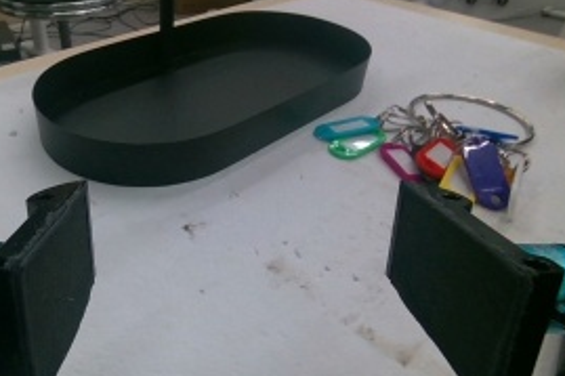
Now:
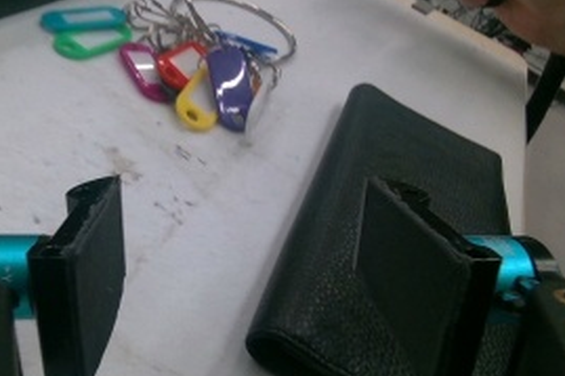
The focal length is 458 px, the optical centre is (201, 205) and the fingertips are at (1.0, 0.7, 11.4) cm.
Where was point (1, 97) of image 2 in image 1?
[305, 191]
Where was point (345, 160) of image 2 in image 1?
out of view
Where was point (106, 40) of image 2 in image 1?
[367, 143]
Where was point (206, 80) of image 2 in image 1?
[461, 169]
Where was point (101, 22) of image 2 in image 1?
[360, 129]
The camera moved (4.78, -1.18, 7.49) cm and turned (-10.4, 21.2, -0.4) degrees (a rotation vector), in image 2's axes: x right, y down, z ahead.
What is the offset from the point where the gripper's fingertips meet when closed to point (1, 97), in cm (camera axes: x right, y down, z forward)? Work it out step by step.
Match in image 1: (305, 191)
Lens distortion: small
With the camera's turn undone = (305, 191) rotated by (10.4, -21.2, 0.4) degrees = (134, 106)
Shift in x = 134 − 1 = 133 px
Pixels from centre = 134 − 201 = -67 px
Depth = (focal length × move right − pixels from centre × move ahead) ÷ shift = (458 × 4.78 − (-67) × 7.49) ÷ 133 = (2189.24 − (-501.83)) ÷ 133 = 2691.07 ÷ 133 = 20.2 cm
Right of the camera = (x − centre x) × depth ÷ focal length = (1 − 201) × 20.2 ÷ 458 = -8.8 cm
Down from the camera = (y − centre y) × depth ÷ focal length = (97 − 205) × 20.2 ÷ 458 = -4.8 cm
From the fingertips = (right, down, depth) − fingertips = (-8.8, -4.8, 20.2) − (1.0, 0.7, 11.4) = (-9.8, -5.5, 8.8) cm
If I closed now, would that point be between the fingertips? no
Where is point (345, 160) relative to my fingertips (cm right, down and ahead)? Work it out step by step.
Match in image 1: out of view, so can't triangulate
Estimated depth ≈ 21.4 cm
Right of the camera = (x − centre x) × depth ÷ focal length = (345 − 201) × 21.4 ÷ 458 = 6.7 cm
Down from the camera = (y − centre y) × depth ÷ focal length = (160 − 205) × 21.4 ÷ 458 = -2.1 cm
From the fingertips = (right, down, depth) − fingertips = (6.7, -2.1, 21.4) − (1.0, 0.7, 11.4) = (5.7, -2.8, 10.0) cm
If I closed now, would that point be between the fingertips? no
